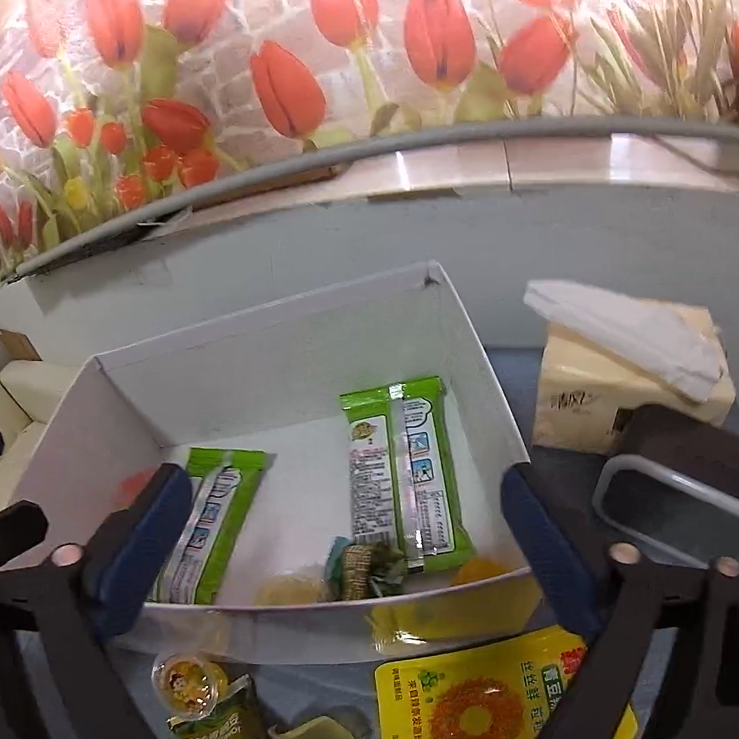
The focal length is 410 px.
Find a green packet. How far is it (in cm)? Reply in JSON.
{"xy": [403, 488], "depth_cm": 25.2}
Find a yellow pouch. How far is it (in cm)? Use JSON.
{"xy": [422, 691], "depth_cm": 15.9}
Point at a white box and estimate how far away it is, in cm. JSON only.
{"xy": [262, 378], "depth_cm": 31.2}
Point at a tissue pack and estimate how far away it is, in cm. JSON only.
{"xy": [590, 391], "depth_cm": 21.1}
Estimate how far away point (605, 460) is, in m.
0.24
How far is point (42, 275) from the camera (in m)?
0.67
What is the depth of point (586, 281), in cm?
35.0
